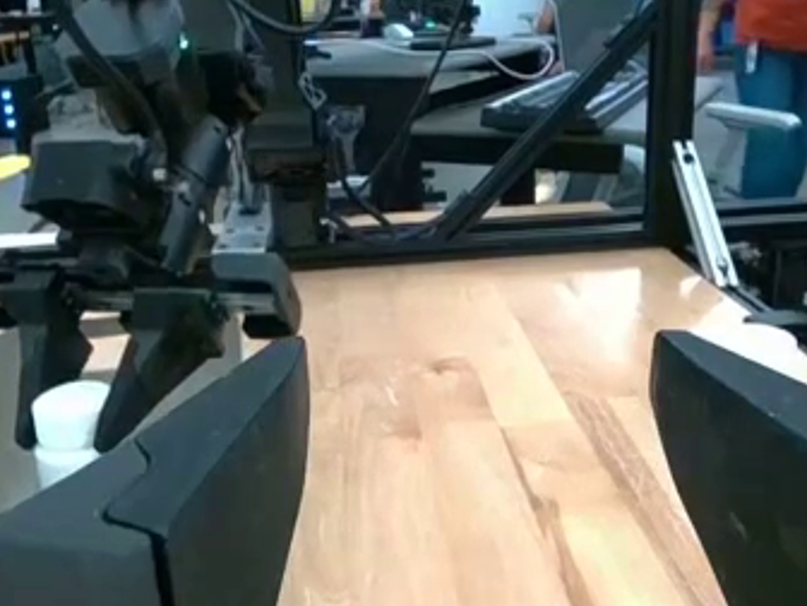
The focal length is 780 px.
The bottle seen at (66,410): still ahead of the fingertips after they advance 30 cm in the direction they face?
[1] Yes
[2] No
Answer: 2
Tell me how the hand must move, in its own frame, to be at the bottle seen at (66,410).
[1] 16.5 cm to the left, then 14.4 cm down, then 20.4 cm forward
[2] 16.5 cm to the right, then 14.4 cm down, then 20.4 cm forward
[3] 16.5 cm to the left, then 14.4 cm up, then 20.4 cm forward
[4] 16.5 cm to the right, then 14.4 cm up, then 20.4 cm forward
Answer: 1
